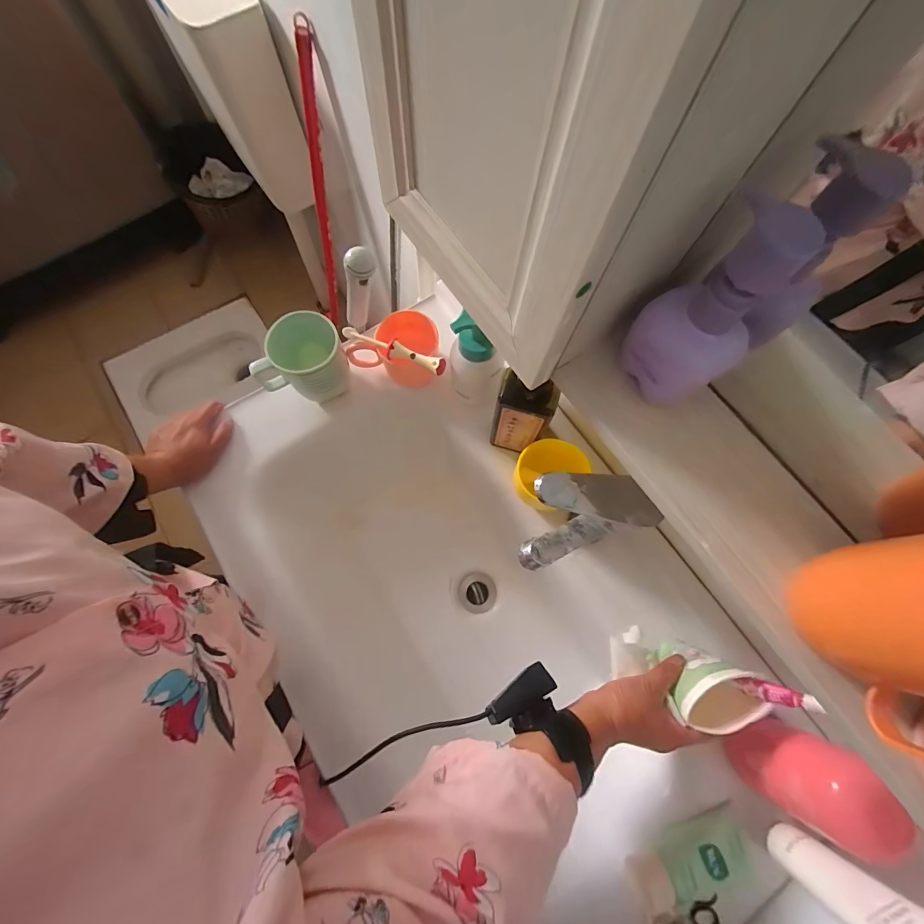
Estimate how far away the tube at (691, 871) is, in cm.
40.6
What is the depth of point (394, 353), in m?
0.485
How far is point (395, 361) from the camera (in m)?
0.491
